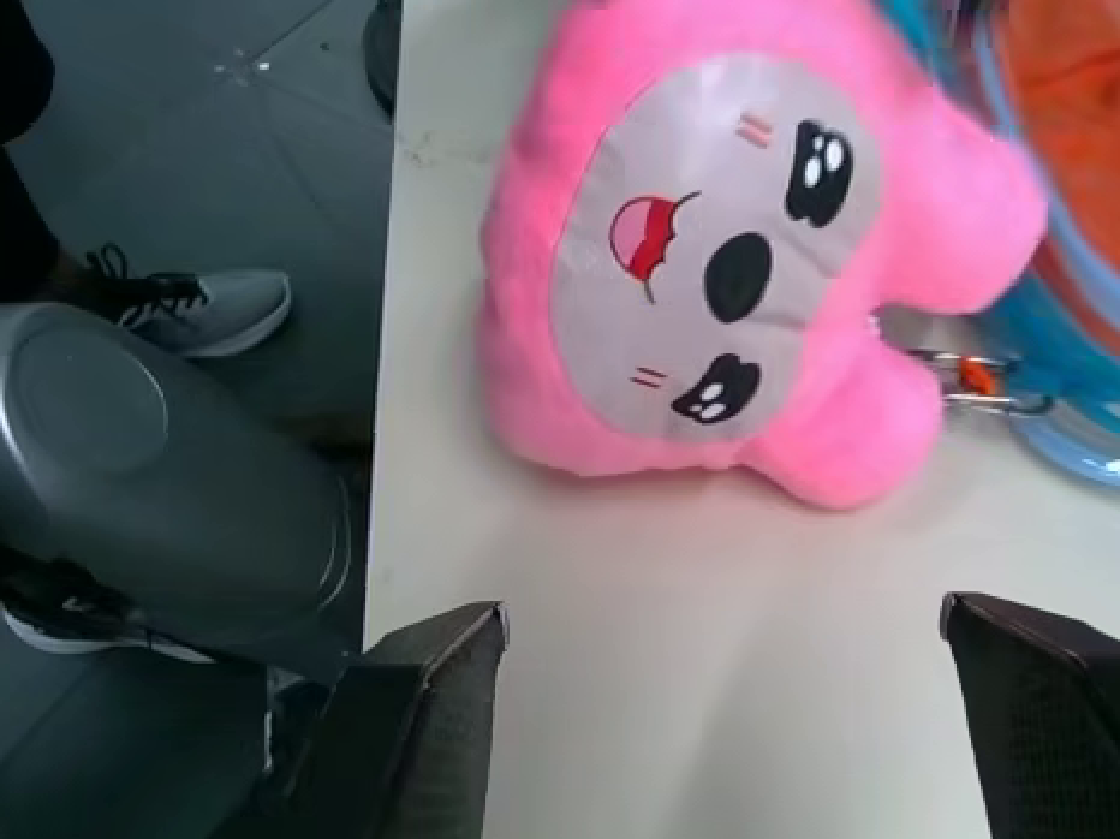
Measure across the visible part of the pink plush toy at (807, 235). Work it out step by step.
Real size ≈ 9.3 cm
Endpoints: (495, 195), (1024, 263)
Size in the image = sqrt((1024 - 495)^2 + (263 - 195)^2) = 533 px
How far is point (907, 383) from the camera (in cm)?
17.6
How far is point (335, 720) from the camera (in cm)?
7.0
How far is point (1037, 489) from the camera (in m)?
0.195
